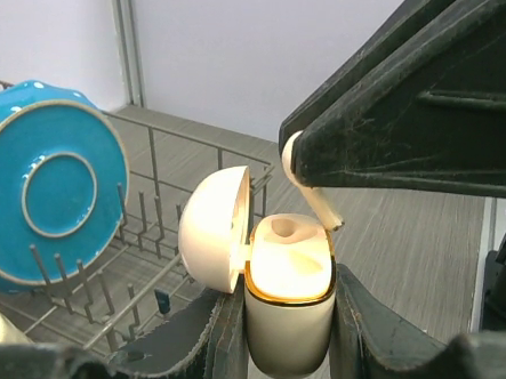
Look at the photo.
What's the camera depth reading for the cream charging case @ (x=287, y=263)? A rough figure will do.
Around 0.11 metres.

